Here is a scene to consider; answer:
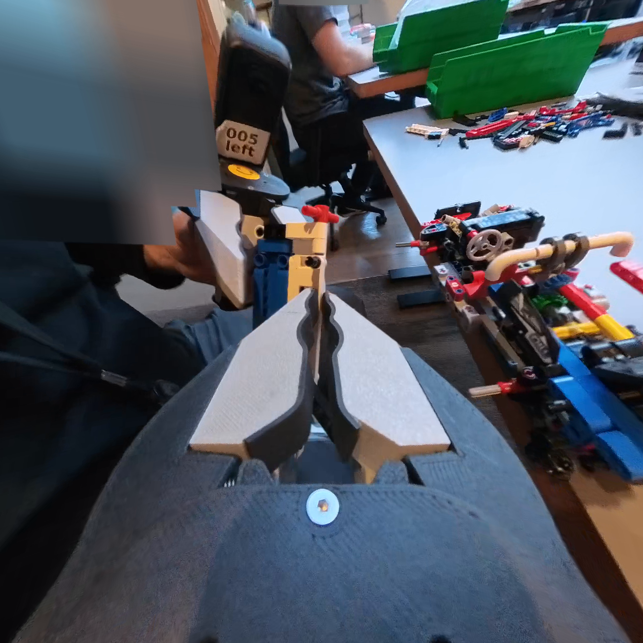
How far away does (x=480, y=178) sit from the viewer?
379 millimetres

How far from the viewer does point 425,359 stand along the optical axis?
38.27 inches

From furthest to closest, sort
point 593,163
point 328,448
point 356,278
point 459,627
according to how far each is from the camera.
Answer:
1. point 356,278
2. point 593,163
3. point 328,448
4. point 459,627

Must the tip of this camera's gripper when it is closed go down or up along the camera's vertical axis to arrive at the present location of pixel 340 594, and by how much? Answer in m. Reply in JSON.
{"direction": "down", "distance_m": 0.055}

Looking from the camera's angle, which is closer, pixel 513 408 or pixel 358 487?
pixel 358 487

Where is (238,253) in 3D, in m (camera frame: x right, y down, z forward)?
(-0.046, -0.037, 0.147)

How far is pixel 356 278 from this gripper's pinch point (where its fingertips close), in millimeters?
1260

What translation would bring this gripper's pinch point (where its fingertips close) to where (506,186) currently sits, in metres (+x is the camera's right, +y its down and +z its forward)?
(0.239, -0.161, 0.195)

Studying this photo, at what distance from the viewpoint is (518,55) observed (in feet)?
1.740

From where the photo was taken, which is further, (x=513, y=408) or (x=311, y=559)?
(x=513, y=408)

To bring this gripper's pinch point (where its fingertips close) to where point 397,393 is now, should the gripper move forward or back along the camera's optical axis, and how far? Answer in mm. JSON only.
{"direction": "back", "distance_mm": 75}

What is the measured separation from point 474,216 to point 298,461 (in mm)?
294

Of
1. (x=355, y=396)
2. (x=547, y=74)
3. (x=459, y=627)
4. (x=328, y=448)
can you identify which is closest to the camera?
(x=459, y=627)

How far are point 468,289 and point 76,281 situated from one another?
12.40 inches

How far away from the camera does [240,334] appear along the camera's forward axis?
0.402 metres

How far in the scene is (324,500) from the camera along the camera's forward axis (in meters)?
0.052

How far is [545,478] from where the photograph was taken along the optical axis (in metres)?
0.145

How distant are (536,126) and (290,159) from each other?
1186 mm

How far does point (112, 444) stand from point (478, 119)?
0.769 m

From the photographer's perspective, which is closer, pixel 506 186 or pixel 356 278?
pixel 506 186

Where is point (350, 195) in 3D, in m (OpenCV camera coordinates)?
(0.177, -0.780, 1.665)

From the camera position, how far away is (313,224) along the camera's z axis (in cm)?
14.2

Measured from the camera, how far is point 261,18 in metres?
3.166

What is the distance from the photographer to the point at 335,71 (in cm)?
107.4

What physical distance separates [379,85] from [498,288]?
877 mm

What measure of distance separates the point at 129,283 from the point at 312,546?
73.46 inches

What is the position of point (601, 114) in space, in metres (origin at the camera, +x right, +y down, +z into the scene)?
(0.445, -0.329, 0.428)
